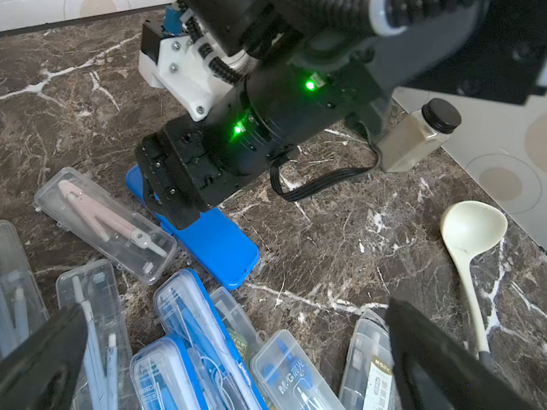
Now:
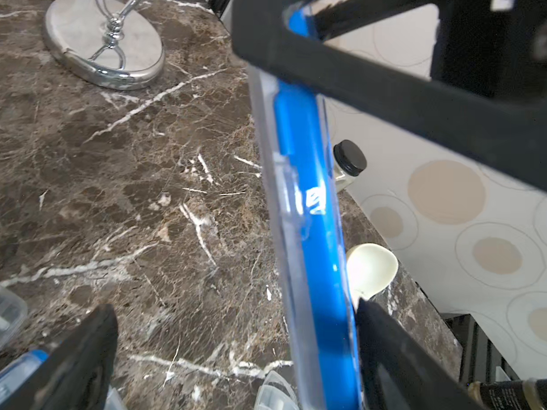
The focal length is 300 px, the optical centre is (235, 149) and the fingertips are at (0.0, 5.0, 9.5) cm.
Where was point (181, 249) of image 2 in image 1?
[279, 208]
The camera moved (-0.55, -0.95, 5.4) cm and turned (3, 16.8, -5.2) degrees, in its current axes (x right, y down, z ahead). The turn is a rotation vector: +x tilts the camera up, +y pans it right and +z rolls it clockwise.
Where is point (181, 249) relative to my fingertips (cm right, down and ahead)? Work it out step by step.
In image 1: (279, 208)
Lens distortion: small
Without the rotation = (279, 208) rotated by (-3, -16.8, 5.2) degrees = (184, 225)
Shift in y = 225 − 249 = -24 px
Pixels from centre = 225 − 149 = 76 px
Depth = (focal length × move down − pixels from centre × move ahead) / shift = (300 × (-0.95) − 76 × 5.4) / (-24) = (-285 − 410.4) / (-24) = -695.4 / (-24) = 29.0 cm
Right of the camera ≈ -5.2 cm
Down from the camera ≈ 9.1 cm
Offset = (right, down, depth) − fingertips = (-5.2, 9.1, 29.0) − (0.0, 5.0, 9.5) = (-5.2, 4.1, 19.5) cm
Between the fingers? no
